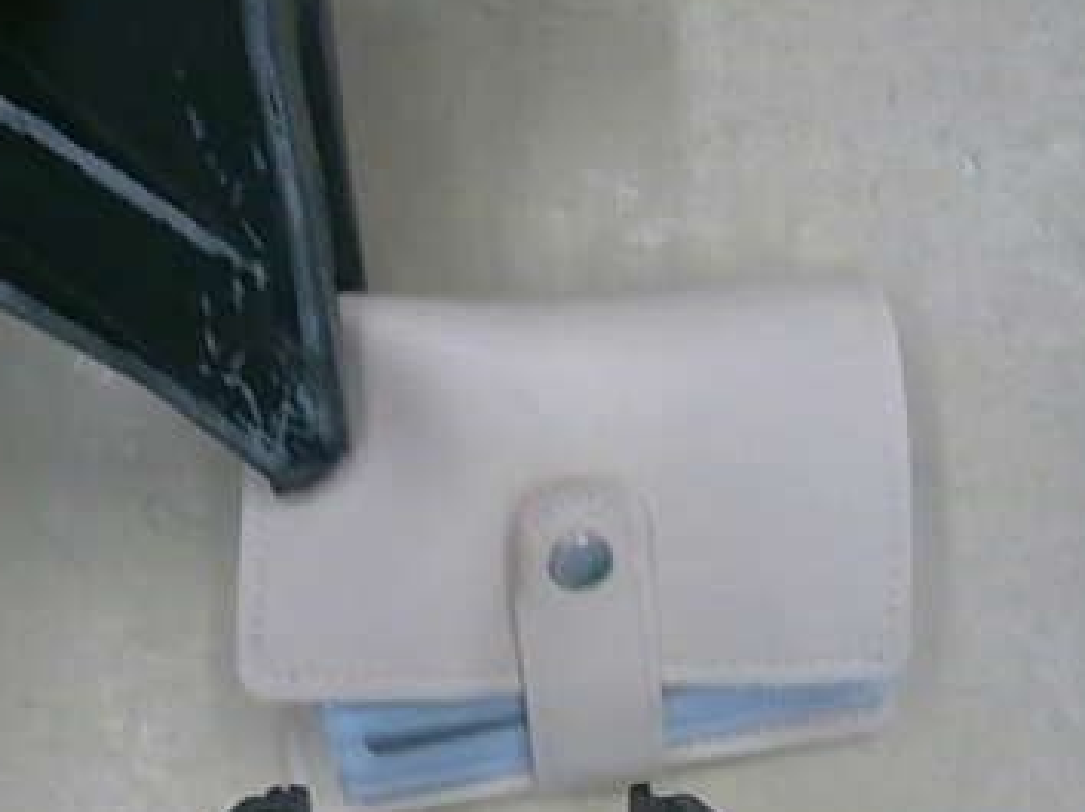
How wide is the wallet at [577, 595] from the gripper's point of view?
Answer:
approximately 0.103 metres
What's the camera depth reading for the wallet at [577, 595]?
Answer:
approximately 0.198 metres
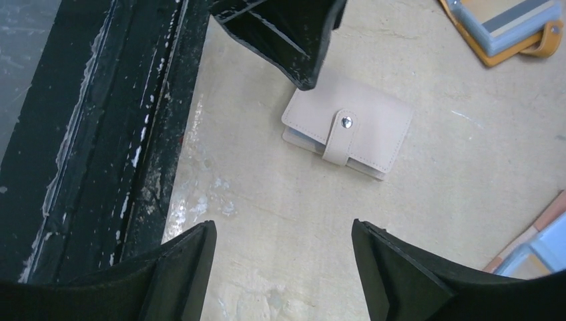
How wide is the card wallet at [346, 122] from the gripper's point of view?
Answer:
approximately 0.104 metres
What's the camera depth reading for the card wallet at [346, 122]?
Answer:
approximately 0.250 metres
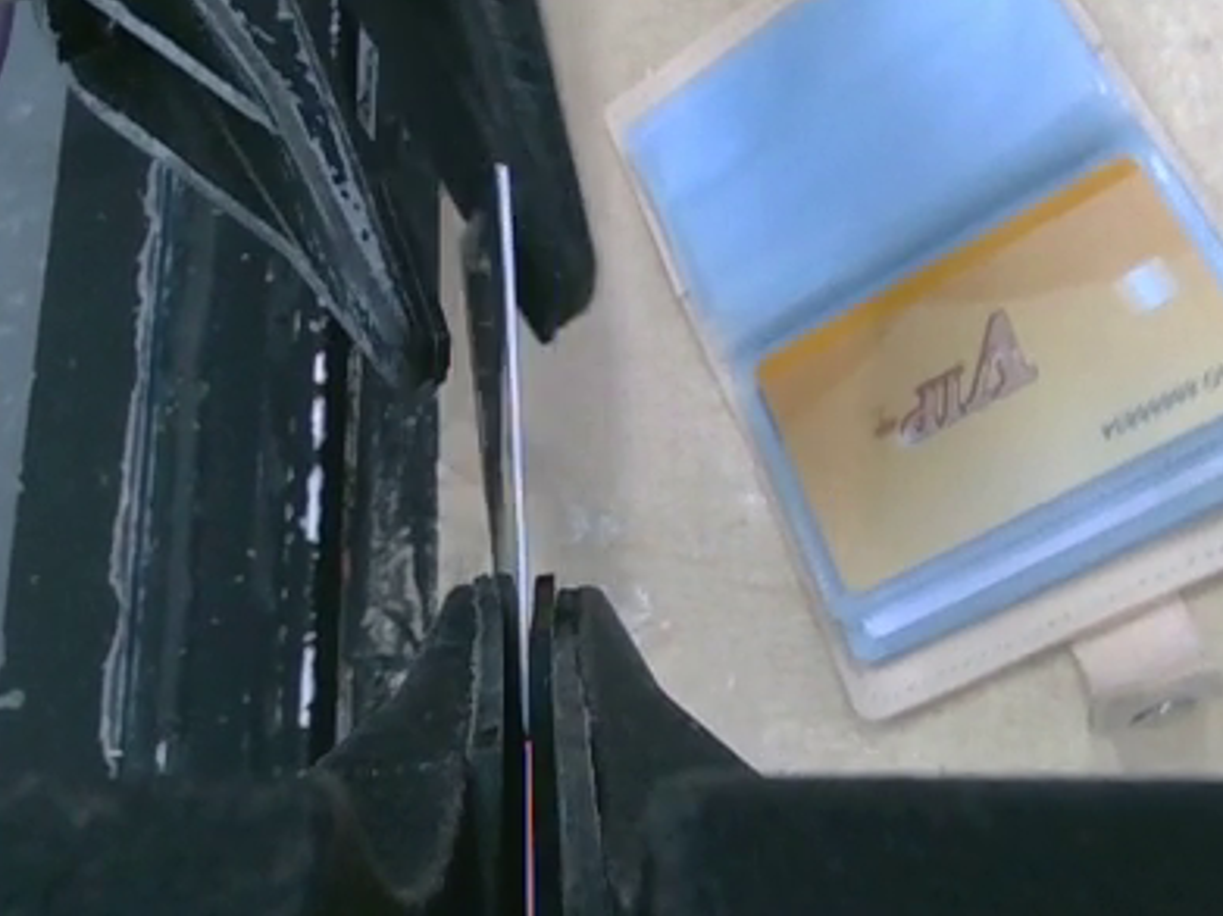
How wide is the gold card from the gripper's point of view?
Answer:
approximately 0.052 metres
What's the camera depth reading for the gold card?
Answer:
approximately 0.255 metres
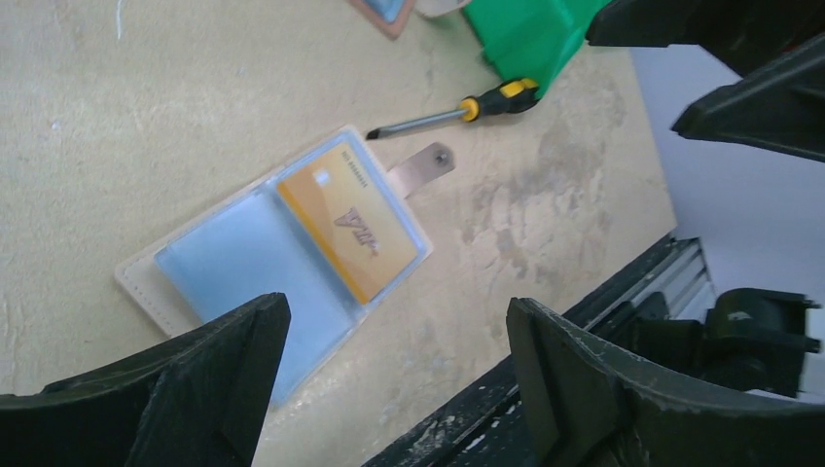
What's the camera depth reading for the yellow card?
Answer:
approximately 0.243 metres
